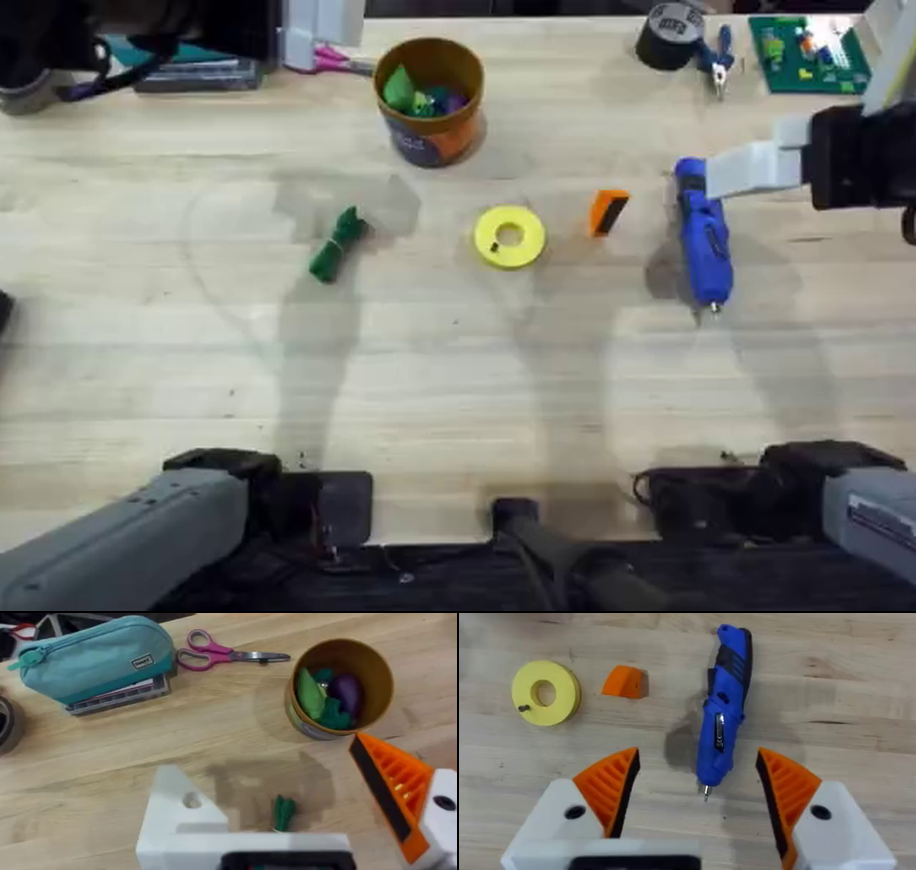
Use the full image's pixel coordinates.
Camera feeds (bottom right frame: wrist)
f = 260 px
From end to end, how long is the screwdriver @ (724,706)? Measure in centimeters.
20.4 cm.
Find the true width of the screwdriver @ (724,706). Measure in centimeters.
5.4 cm.
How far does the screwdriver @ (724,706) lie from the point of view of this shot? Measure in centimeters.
32.4 cm.
